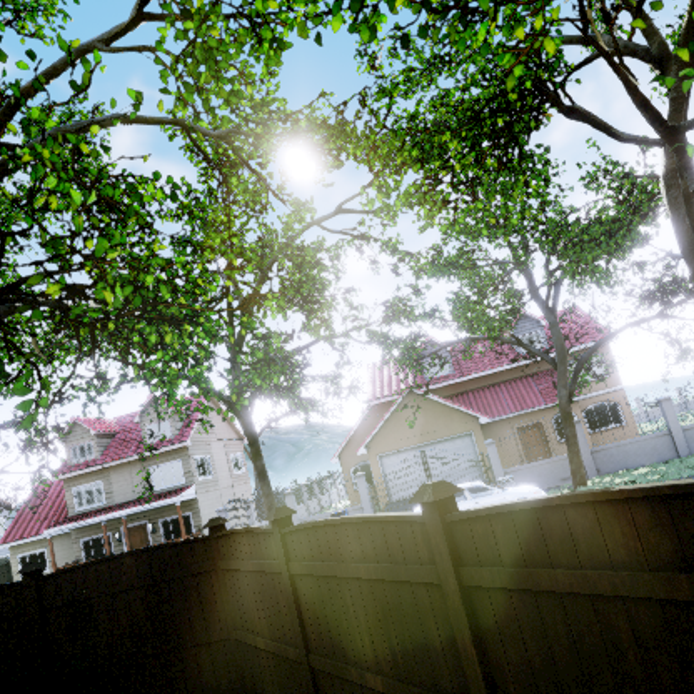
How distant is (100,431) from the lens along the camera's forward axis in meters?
31.7

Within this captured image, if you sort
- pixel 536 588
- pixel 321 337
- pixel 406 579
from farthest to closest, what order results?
1. pixel 321 337
2. pixel 406 579
3. pixel 536 588

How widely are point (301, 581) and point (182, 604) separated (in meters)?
3.27

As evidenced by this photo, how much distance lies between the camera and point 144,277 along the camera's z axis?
6353mm

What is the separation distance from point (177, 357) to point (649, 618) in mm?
8243

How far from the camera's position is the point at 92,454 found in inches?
1237

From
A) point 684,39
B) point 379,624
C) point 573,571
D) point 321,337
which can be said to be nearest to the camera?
point 573,571

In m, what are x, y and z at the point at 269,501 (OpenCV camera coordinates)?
(-3.07, 6.29, 21.27)

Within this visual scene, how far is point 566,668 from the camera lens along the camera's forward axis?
10.3 feet

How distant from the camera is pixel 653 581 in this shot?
2643 millimetres

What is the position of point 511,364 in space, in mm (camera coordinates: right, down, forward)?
(10175, 1215, 32559)

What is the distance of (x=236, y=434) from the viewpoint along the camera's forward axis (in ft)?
123

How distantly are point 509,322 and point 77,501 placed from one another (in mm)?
26165

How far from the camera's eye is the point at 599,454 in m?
21.9

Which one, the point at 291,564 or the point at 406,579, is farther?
the point at 291,564

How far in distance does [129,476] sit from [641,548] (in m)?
31.9

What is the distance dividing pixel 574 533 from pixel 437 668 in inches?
75.9

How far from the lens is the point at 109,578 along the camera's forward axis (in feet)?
27.7

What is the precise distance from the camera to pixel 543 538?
322cm

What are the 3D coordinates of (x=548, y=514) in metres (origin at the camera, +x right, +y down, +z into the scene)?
(1.23, 1.03, 3.18)

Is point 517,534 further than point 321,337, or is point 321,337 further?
point 321,337

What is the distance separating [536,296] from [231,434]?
23.2 m

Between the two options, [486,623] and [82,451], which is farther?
[82,451]
